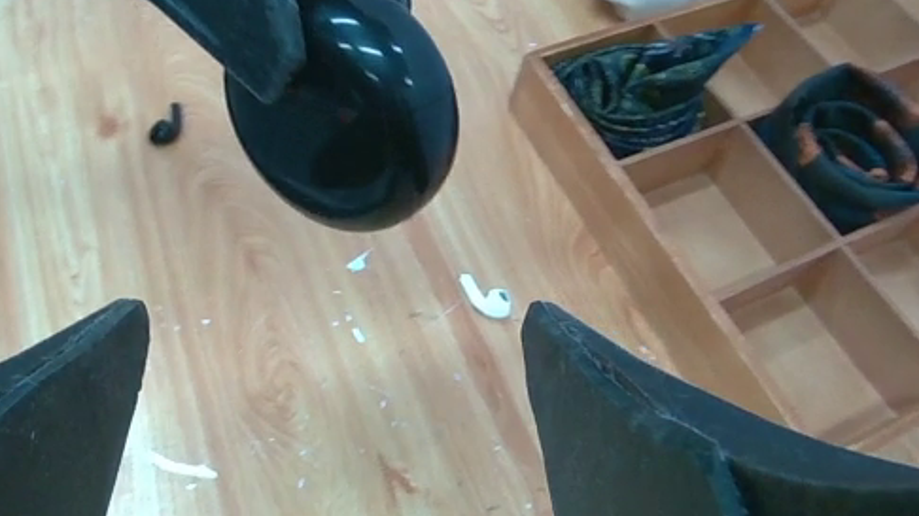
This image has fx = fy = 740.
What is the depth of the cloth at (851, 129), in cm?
36.5
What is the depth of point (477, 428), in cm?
35.9
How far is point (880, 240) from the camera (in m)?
0.397
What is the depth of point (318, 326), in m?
0.381
